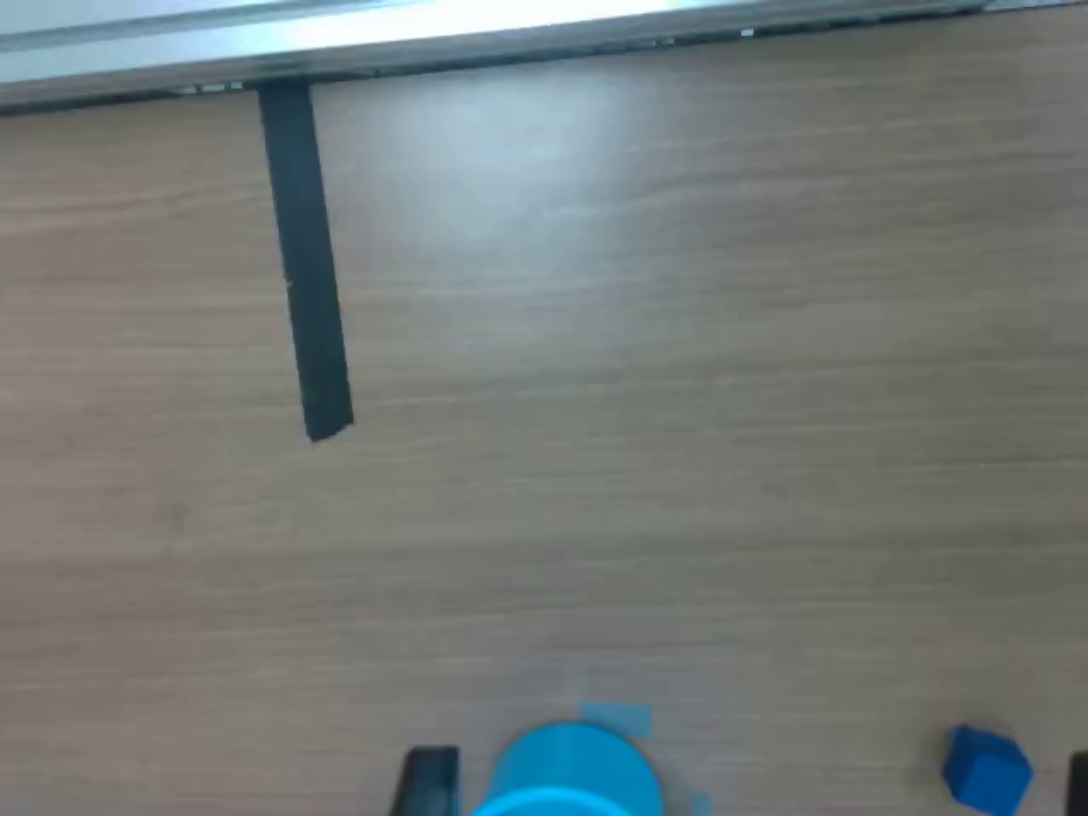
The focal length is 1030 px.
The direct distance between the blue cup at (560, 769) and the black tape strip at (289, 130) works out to 30 cm.
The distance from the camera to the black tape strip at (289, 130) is 46 cm.
